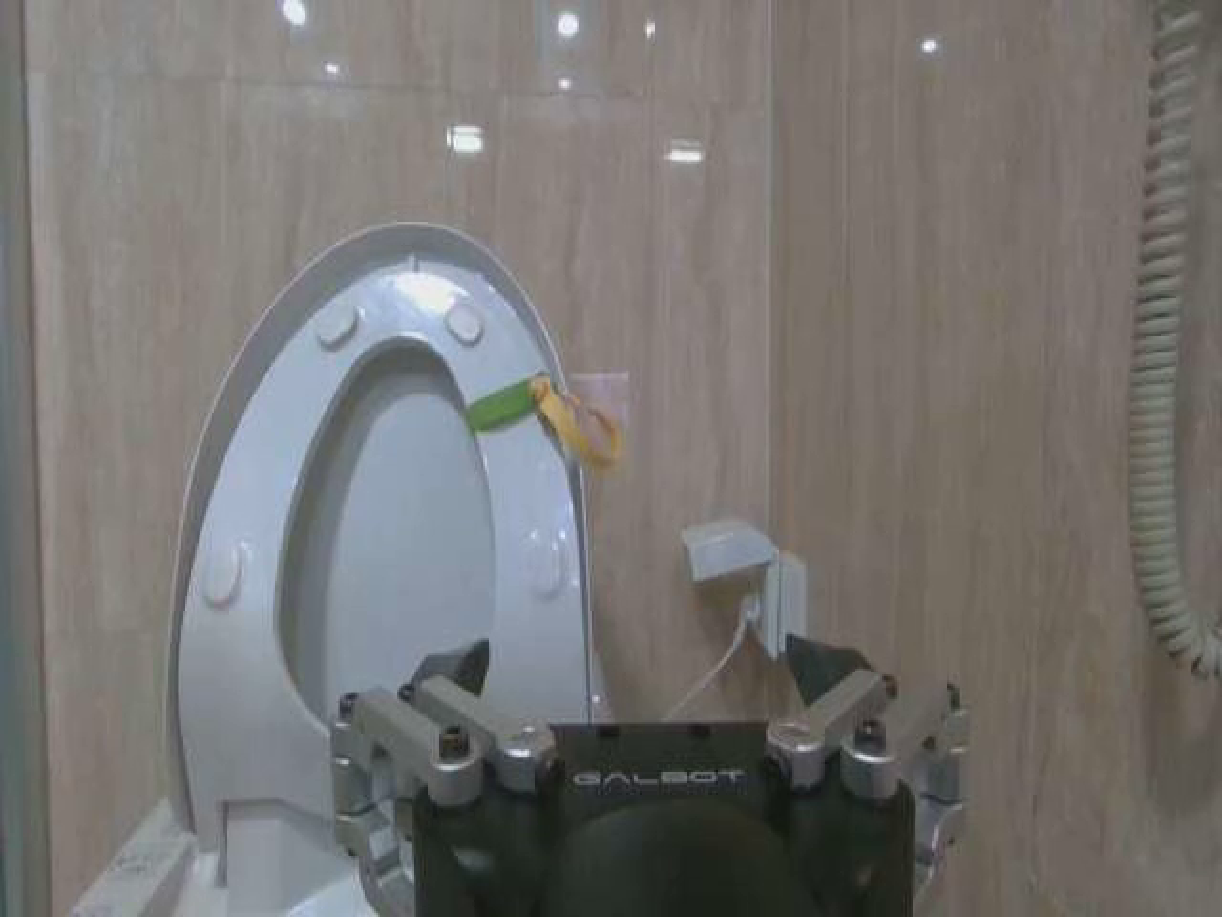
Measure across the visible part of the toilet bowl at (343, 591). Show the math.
Actual size ≈ 39.3 cm
Endpoints: (177, 548), (593, 656)
Size in the image = √((593 - 177)² + (656 - 548)²) = 430 px
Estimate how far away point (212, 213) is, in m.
0.893
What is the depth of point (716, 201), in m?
0.946
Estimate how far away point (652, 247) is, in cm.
94.3
